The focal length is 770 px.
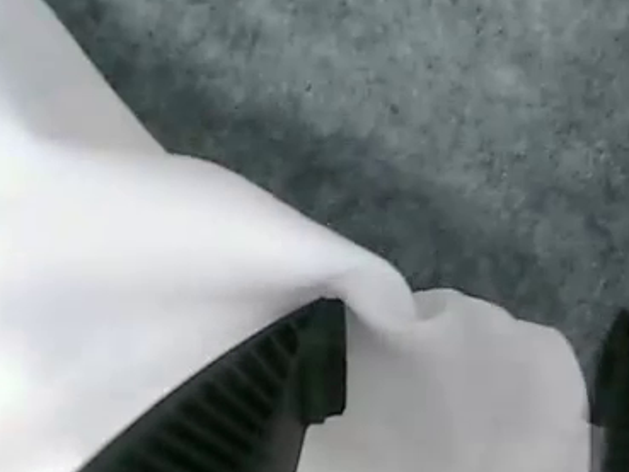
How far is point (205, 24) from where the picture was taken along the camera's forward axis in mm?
134

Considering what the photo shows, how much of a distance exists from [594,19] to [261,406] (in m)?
0.096

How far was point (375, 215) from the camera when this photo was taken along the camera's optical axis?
0.476 ft

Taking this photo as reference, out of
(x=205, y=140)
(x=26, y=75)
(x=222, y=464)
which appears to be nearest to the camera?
(x=222, y=464)

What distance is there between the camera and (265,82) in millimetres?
137

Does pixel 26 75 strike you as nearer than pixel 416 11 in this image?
Yes

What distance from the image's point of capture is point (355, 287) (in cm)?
12.3

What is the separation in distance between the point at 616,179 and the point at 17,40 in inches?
4.37

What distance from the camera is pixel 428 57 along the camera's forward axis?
0.460 ft

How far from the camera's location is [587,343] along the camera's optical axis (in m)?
0.157

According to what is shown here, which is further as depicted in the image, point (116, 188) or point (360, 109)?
point (360, 109)

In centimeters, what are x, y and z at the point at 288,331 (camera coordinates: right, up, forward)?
(-0.4, -1.5, 12.0)

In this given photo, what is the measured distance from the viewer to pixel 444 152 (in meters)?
0.144

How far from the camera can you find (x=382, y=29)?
0.138 m

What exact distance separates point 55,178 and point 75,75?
1.7 cm

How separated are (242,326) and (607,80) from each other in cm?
8.5

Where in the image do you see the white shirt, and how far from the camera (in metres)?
[41,234], 0.120 metres

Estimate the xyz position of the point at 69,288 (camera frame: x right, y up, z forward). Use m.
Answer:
(-0.037, -0.008, 0.123)
